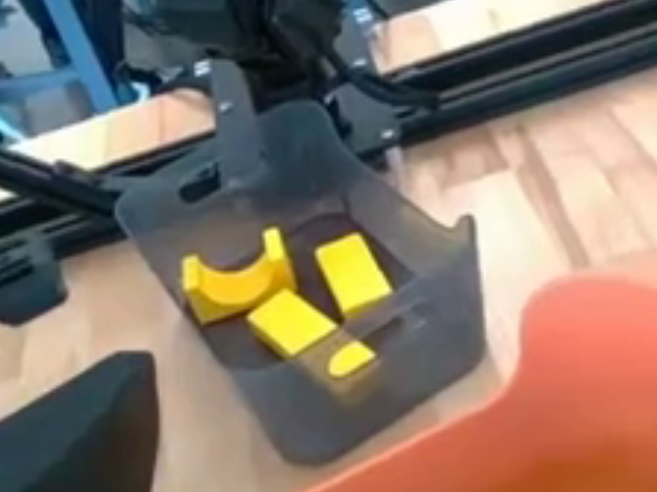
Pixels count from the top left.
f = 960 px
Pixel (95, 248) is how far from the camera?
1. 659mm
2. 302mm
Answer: 1.
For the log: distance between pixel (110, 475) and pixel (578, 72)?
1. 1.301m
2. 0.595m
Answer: 2.
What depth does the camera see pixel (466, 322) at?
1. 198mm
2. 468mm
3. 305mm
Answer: 2.
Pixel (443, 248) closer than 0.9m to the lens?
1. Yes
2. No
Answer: 1.
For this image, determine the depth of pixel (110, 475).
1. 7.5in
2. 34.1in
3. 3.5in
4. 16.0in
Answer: 3.
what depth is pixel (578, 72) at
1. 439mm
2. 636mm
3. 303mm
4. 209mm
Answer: 2.
